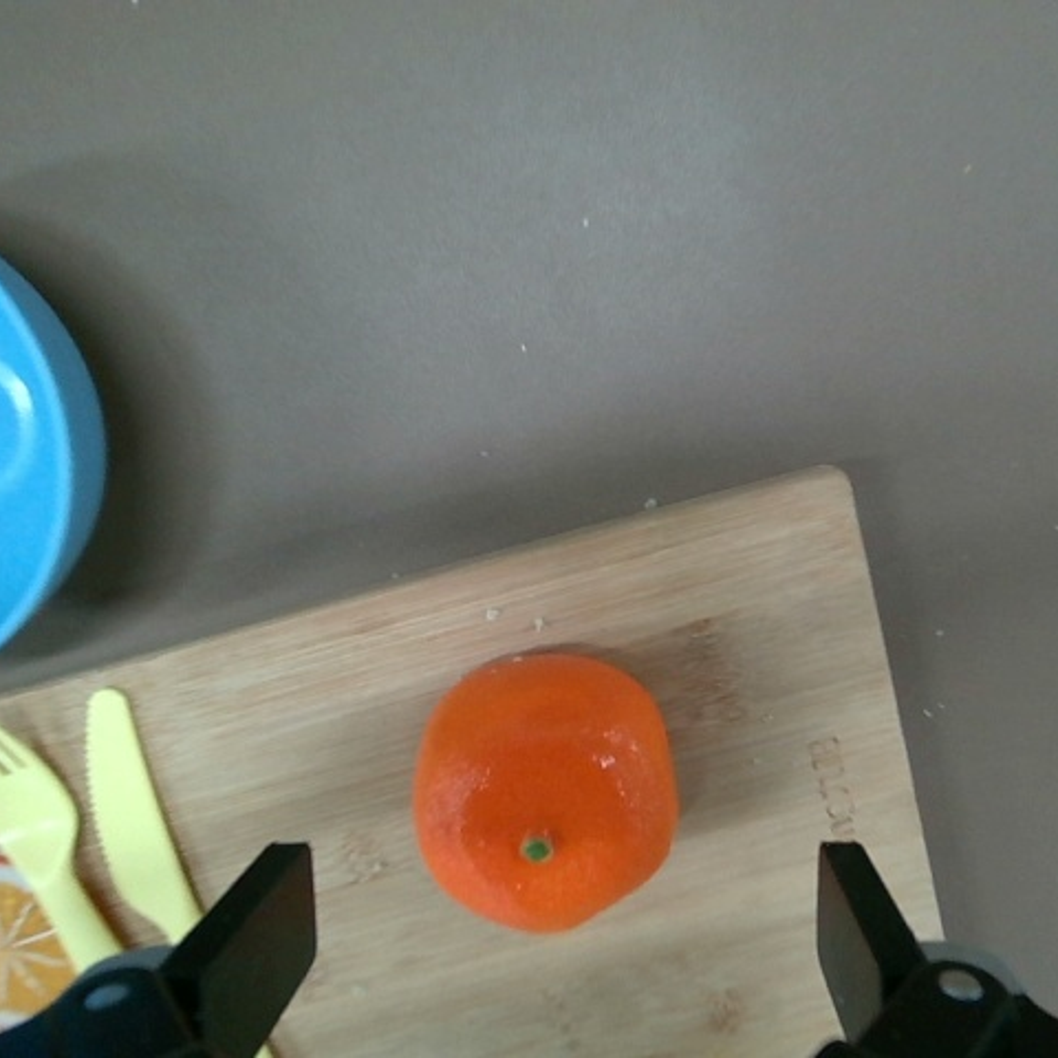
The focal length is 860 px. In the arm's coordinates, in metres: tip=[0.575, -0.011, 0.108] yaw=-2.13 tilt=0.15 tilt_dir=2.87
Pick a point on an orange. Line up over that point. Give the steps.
Orange: at (543, 772)
Where the gripper would land: (572, 736)
Offset right in the image ≈ -0.007 m
Offset up in the image ≈ -0.007 m
Image right, in the arm's axes = (cos(yaw), sin(yaw)) = (cos(-2.13), sin(-2.13)) = (-0.531, -0.848)
Image up, in the arm's axes = (-sin(yaw), cos(yaw)) = (0.848, -0.531)
Move = offset right × image right + offset up × image up = -0.007 × (-0.531, -0.848) + (-0.007) × (0.848, -0.531) = (-0.002, 0.010) m
Goal = tip + move = (0.575, -0.011) + (-0.002, 0.010) = (0.573, -0.001) m
Length of the move = √((-0.002)² + 0.010²) = 0.010 m
Lined up before the move (within 0.02 m)? 0.010 < 0.02, so yes
